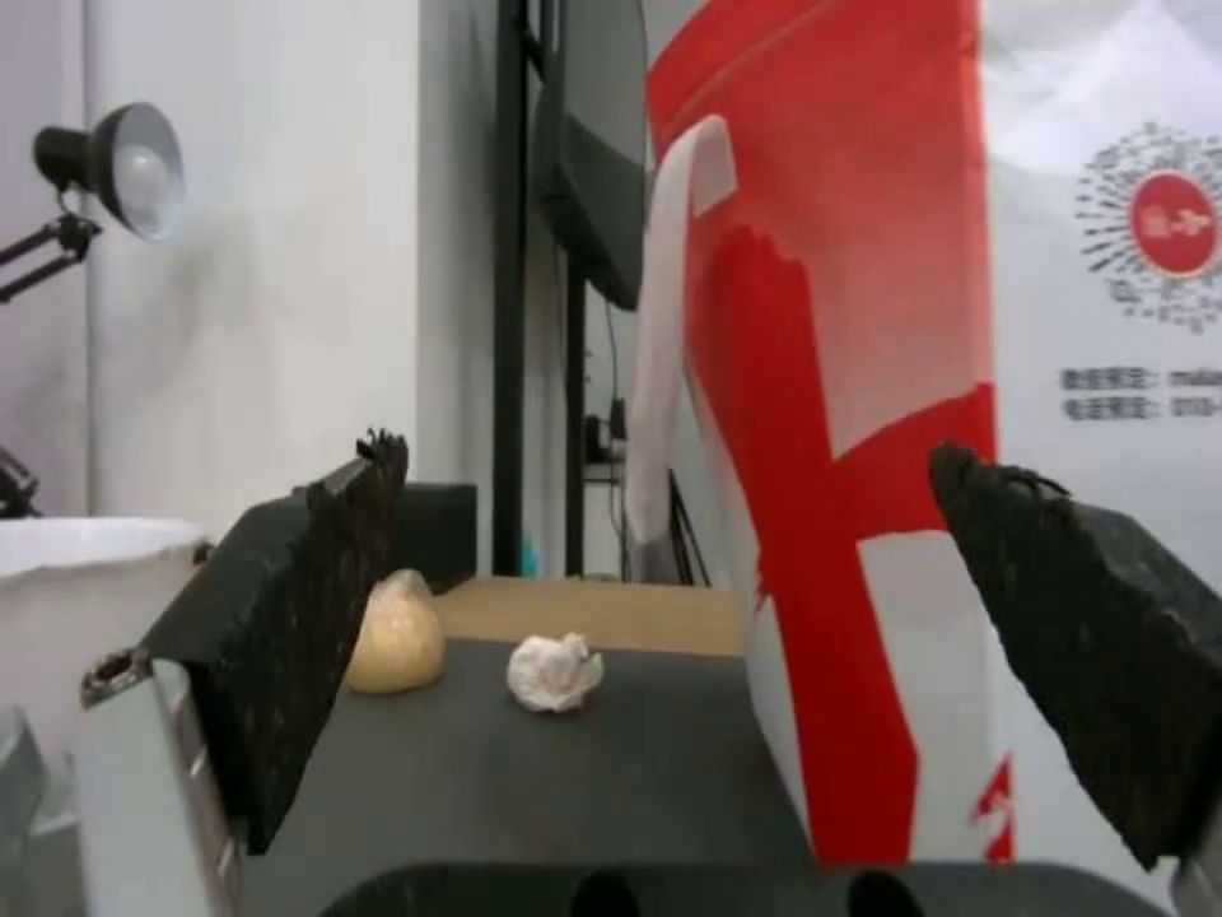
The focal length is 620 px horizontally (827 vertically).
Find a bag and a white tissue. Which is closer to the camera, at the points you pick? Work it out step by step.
Bag: pixel (961, 240), depth ≈ 17.3 cm
White tissue: pixel (554, 673), depth ≈ 43.3 cm
Compare the depths: 17.3 < 43.3
Closer: bag
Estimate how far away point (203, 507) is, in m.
0.92
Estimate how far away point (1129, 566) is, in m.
0.08
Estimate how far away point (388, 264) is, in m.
0.87
